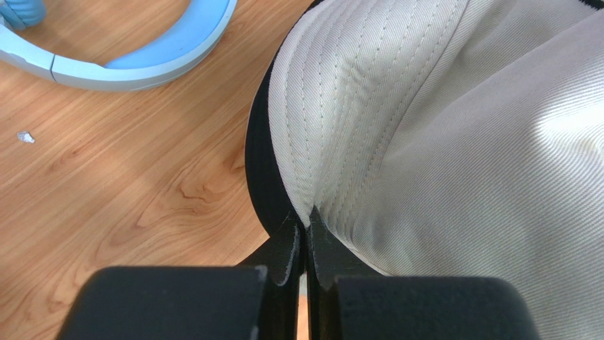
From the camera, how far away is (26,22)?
179 millimetres

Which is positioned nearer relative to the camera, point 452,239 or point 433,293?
point 433,293

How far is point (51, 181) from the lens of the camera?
8.40 inches

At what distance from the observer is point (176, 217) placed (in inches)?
9.59

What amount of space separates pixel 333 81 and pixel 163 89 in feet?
0.549

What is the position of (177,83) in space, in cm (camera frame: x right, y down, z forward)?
(-10.3, -7.1, 24.4)

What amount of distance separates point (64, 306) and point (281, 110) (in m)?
0.222

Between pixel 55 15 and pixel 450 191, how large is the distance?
280 millimetres

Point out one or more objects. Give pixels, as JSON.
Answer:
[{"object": "black brim", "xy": [259, 163]}]

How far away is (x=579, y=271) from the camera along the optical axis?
102 mm

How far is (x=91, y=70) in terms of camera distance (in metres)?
0.176

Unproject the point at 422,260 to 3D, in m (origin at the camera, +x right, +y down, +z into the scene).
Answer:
(0.052, 0.039, 0.137)

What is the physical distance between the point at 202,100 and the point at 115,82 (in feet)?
0.238

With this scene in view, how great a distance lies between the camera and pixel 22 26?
0.597 feet

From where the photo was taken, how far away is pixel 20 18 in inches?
6.72

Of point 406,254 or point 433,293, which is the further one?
point 406,254

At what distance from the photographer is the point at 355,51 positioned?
0.132 m

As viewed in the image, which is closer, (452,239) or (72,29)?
(452,239)
